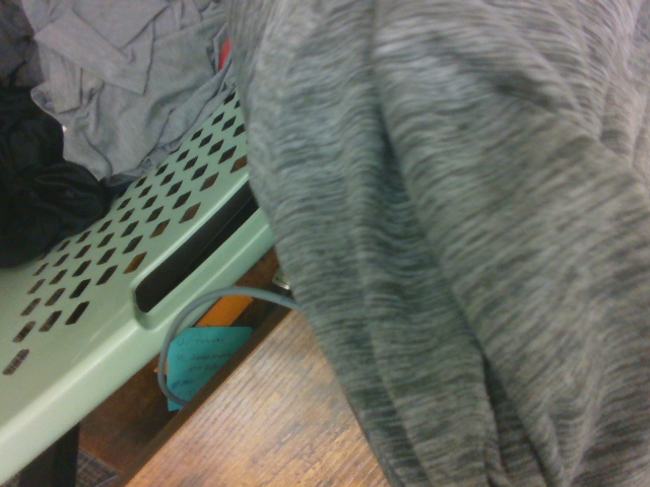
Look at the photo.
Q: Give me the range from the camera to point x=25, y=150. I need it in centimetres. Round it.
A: The camera is 65 centimetres from point x=25, y=150.
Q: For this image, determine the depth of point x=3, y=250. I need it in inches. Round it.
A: It's 26 inches away.
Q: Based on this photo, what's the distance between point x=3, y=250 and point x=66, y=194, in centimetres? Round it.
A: Straight line: 9 centimetres.
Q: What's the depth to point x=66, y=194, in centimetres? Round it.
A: It's about 68 centimetres away.
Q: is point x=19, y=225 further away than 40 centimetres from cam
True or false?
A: True.
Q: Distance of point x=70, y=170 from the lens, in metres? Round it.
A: 0.68 metres.
